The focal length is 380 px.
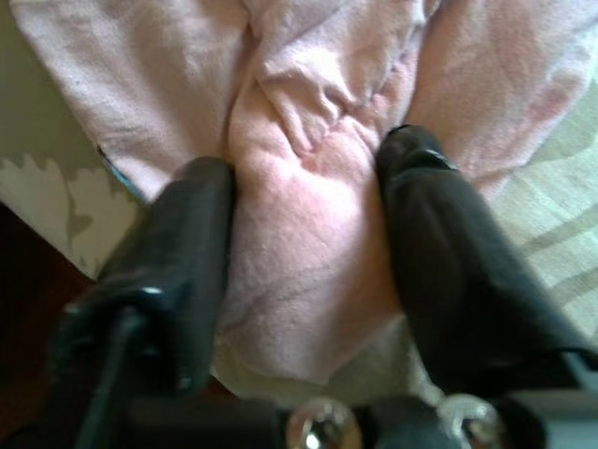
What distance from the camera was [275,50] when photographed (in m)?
0.08

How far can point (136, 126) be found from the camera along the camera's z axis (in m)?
0.09

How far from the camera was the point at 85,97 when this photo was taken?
0.09 m

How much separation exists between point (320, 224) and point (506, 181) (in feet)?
0.17

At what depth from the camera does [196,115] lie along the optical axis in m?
0.09

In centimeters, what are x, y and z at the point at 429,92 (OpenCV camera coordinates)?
(3.3, -3.2, 9.2)

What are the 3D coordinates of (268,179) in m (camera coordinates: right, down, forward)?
(-0.006, -0.009, 0.082)

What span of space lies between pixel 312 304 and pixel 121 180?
0.194 ft

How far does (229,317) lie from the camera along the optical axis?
7.6cm

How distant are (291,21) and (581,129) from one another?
0.08 meters

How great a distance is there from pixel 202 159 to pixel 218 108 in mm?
13

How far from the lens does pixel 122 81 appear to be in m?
0.09

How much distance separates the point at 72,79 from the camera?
0.09 meters

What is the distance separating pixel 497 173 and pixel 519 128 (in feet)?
0.04

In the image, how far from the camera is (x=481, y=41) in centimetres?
8.7

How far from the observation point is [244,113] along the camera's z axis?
3.51 inches

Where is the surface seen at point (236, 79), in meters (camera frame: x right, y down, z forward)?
(-0.014, -0.034, 0.090)

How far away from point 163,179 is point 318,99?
0.142 feet
